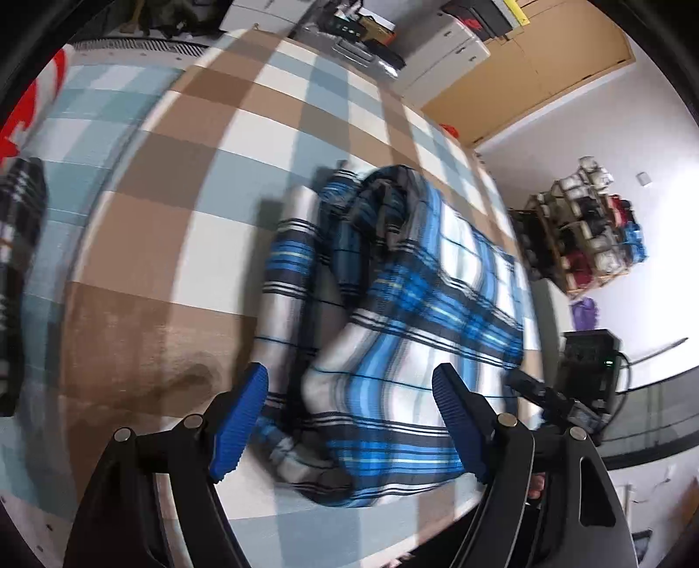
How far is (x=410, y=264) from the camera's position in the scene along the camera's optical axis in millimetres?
155

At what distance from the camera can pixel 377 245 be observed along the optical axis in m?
0.182

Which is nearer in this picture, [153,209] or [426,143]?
[153,209]

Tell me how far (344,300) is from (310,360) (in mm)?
44

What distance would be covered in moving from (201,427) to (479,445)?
8.7 centimetres

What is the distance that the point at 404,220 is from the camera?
0.175m

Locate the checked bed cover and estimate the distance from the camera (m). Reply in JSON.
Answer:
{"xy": [209, 174], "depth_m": 0.167}

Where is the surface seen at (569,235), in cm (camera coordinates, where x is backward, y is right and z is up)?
(-110.5, 123.8, 35.8)

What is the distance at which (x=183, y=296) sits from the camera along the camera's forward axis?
0.460 feet

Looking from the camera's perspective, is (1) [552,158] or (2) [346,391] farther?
(1) [552,158]

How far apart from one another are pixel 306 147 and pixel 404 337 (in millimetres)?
199

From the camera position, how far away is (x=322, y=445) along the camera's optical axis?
13.1 centimetres

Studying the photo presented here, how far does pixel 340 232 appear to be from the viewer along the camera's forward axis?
0.606 ft

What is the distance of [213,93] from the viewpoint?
0.182 metres

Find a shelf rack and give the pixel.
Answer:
(589, 227)

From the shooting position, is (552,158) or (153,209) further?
(552,158)

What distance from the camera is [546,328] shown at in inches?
17.78

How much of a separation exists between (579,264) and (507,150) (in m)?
1.249

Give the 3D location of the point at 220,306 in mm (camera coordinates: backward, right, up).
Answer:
(-152, -78, -4)
